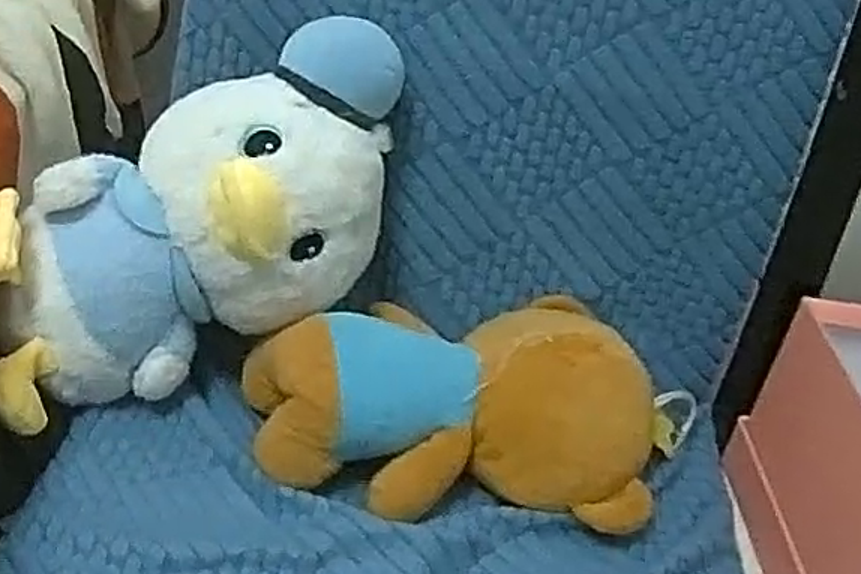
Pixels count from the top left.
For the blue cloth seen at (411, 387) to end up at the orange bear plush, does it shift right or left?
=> right
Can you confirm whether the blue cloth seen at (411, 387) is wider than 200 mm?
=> no
